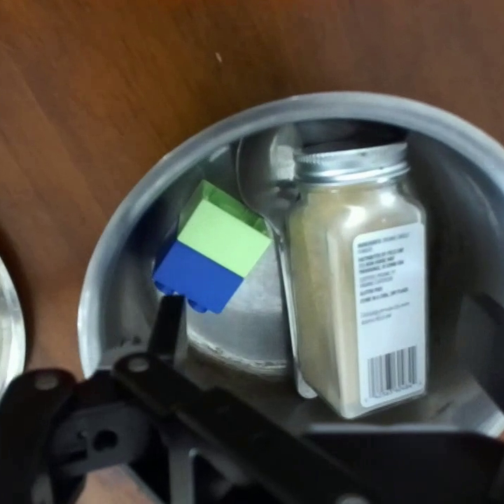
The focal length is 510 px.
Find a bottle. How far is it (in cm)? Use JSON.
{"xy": [357, 242], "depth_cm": 18.0}
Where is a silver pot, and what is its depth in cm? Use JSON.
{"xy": [497, 256], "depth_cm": 18.3}
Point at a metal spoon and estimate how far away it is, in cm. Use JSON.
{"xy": [264, 165], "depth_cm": 19.9}
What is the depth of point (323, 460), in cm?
7.7
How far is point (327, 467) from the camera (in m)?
0.075
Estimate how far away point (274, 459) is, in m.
0.079
